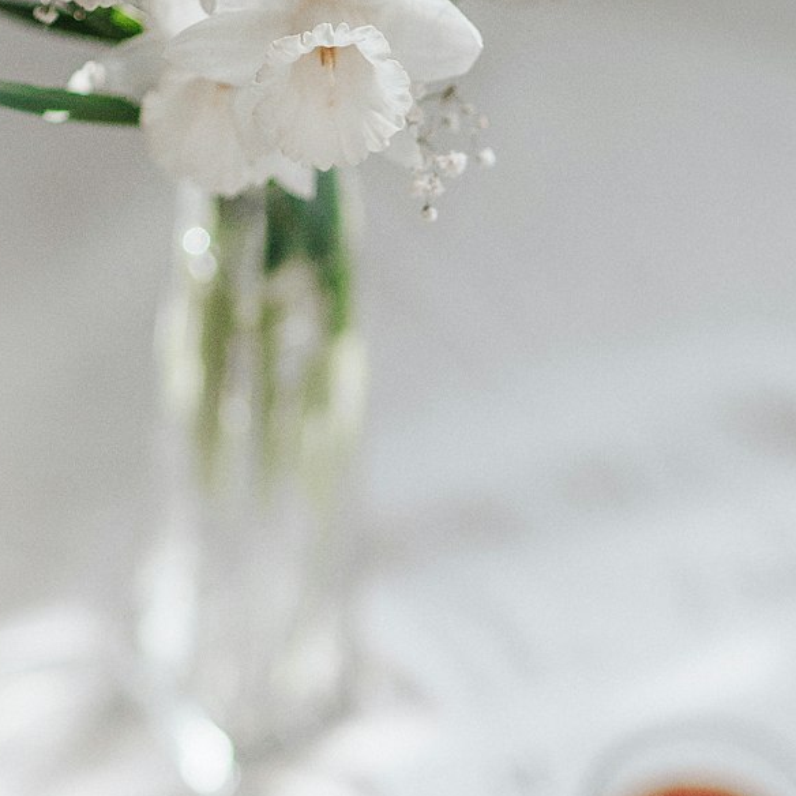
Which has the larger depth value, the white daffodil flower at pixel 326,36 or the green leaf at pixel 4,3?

The green leaf.

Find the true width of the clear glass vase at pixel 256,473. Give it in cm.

5.5cm.

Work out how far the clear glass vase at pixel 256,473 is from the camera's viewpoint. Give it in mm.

789mm.

